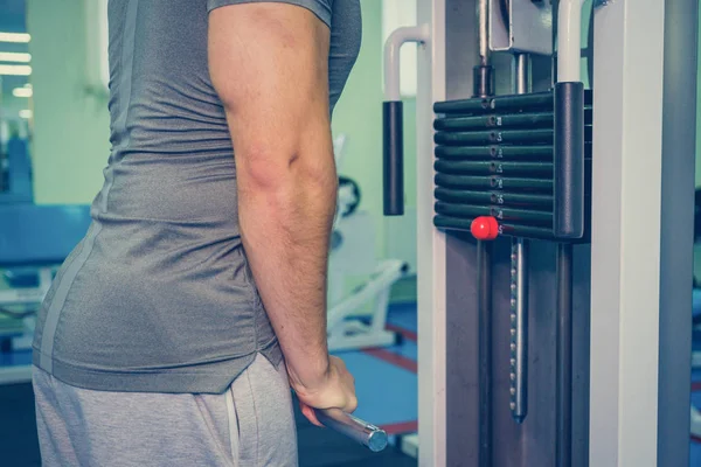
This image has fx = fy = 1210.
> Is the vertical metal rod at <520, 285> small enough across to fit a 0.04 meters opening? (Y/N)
Y
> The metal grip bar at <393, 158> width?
0.03 meters
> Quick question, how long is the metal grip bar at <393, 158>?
0.19 meters
